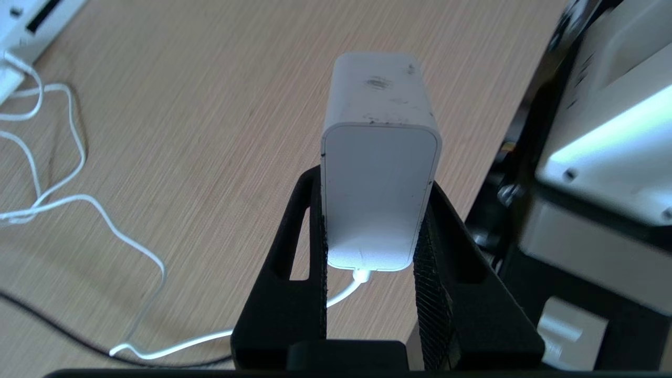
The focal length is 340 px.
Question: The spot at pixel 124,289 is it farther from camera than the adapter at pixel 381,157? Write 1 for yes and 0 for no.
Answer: 1

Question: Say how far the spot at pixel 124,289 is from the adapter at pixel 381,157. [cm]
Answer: Around 30.2 cm.

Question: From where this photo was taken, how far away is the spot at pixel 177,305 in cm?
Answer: Roughly 29.3 cm from the viewpoint.

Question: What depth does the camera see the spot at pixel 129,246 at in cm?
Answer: About 30.3 cm from the camera.

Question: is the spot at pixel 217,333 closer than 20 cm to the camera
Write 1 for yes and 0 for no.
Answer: 0

